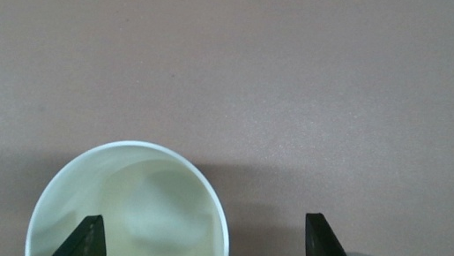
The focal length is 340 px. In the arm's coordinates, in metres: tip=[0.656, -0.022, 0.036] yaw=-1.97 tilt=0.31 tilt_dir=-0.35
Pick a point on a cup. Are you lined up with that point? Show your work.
Cup: at (166, 226)
Going straight down, the gripper lands at: (209, 209)
Gap right in the image ≈ -0.026 m
Gap up in the image ≈ -0.010 m
Image right, in the arm's axes = (cos(yaw), sin(yaw)) = (cos(-1.97), sin(-1.97)) = (-0.389, -0.921)
Image up, in the arm's axes = (-sin(yaw), cos(yaw)) = (0.921, -0.389)
Move = gap right × image right + gap up × image up = -0.026 × (-0.389, -0.921) + (-0.010) × (0.921, -0.389) = (0.001, 0.028) m
Goal = tip + move = (0.656, -0.022) + (0.001, 0.028) = (0.657, 0.006) m
Distance to move = √(0.001² + 0.028²) = 0.028 m
Lined up (within 0.02 m)? 0.028 ≥ 0.02, so no
